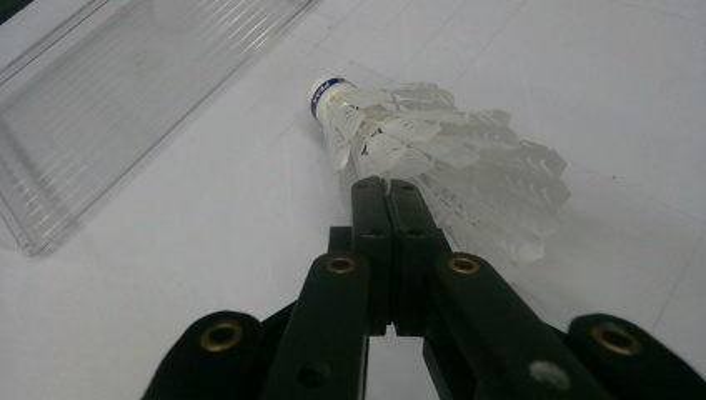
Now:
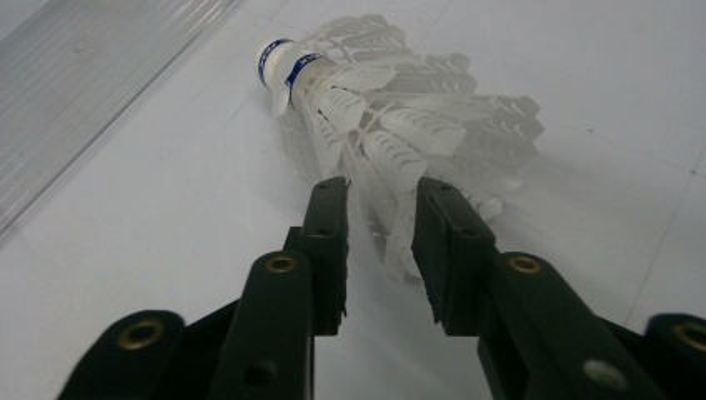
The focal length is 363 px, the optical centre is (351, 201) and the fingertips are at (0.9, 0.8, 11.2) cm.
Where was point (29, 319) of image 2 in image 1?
[90, 309]
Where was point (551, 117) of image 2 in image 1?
[582, 164]
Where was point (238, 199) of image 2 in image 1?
[282, 215]
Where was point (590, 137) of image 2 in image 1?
[613, 184]
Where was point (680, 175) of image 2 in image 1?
[694, 226]
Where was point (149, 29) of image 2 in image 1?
[204, 47]
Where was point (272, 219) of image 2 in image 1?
[312, 236]
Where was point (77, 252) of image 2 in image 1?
[134, 251]
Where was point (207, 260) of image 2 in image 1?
[252, 270]
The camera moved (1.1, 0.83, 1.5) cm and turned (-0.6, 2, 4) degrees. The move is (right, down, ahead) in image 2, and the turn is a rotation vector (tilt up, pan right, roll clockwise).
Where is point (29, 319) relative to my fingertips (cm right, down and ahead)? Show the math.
Same point in image 1: (90, 309)
Lens distortion: small
Without the rotation = (90, 309) rotated by (0.6, -2, -4) degrees = (80, 326)
Shift in x = 80 - 29 = 51 px
Pixels from centre = 80 - 351 = -271 px
Depth = (focal length × move right - pixels from centre × move ahead) / shift = (363 × 1.1 - (-271) × 1.5) / 51 = (399.3 - (-406.5)) / 51 = 805.8 / 51 = 15.8 cm
Right of the camera ≈ -14.2 cm
Down from the camera ≈ 5.2 cm
From the fingertips = (right, down, depth) - fingertips = (-14.2, 5.2, 15.8) - (0.9, 0.8, 11.2) = (-15.1, 4.4, 4.6) cm
Would closing now pinch that exact spot? no
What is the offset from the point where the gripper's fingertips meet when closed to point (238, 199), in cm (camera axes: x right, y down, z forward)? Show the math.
Same point in image 1: (282, 215)
Lens distortion: small
Without the rotation = (282, 215) rotated by (0.6, -2, -4) degrees = (270, 217)
Shift in x = 270 - 238 = 32 px
Pixels from centre = 270 - 351 = -81 px
Depth = (focal length × move right - pixels from centre × move ahead) / shift = (363 × 1.1 - (-81) × 1.5) / 32 = (399.3 - (-121.5)) / 32 = 520.8 / 32 = 16.3 cm
Right of the camera = (x - centre x) × depth / focal length = (238 - 351) × 16.3 / 363 = -5.1 cm
Down from the camera = (y - centre y) × depth / focal length = (199 - 201) × 16.3 / 363 = -0.1 cm
From the fingertips = (right, down, depth) - fingertips = (-5.1, -0.1, 16.3) - (0.9, 0.8, 11.2) = (-6.0, -0.9, 5.1) cm
Would closing now pinch that exact spot? no
